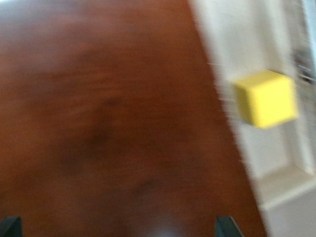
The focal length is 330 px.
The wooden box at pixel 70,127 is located 13.8 cm from the end effector's fingertips.
